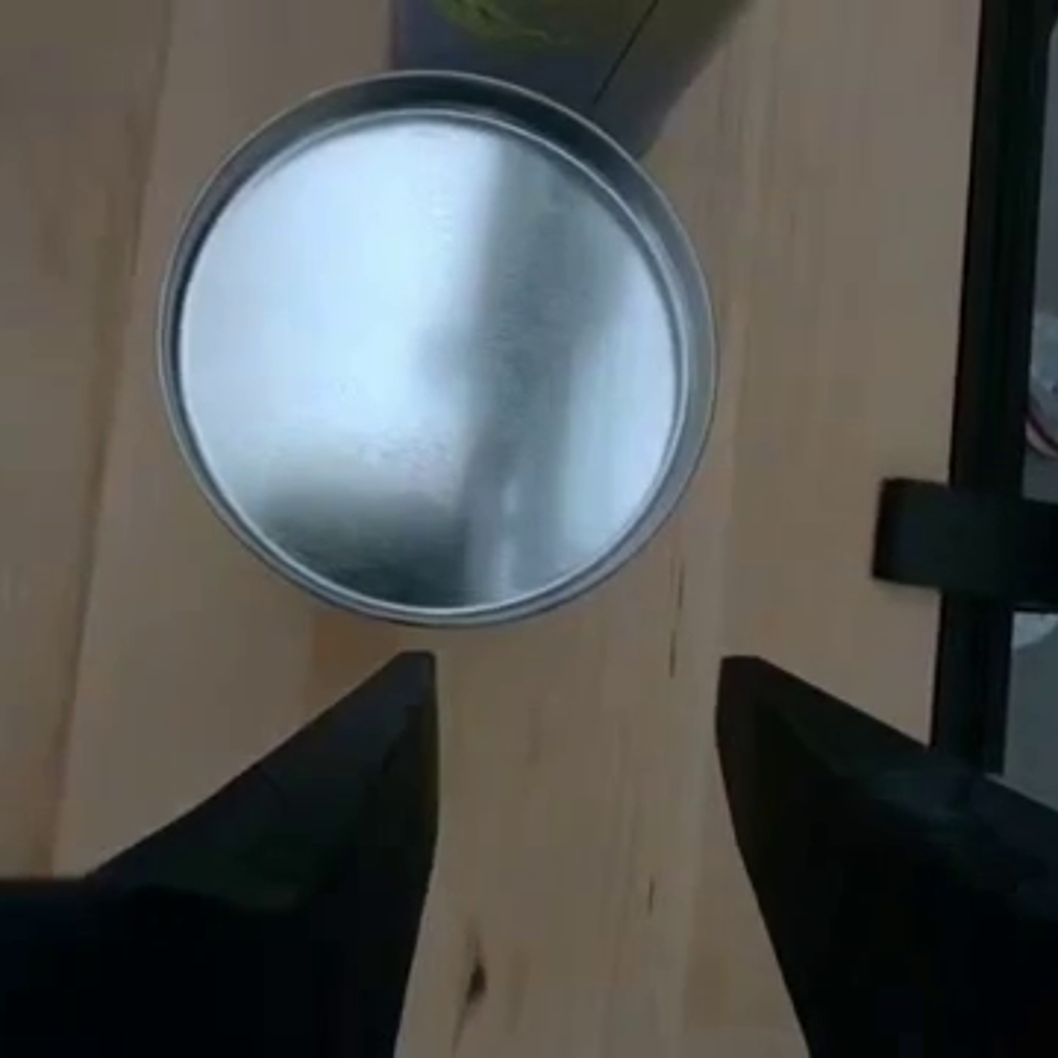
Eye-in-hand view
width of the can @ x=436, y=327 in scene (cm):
7.0
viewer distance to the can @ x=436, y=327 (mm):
121
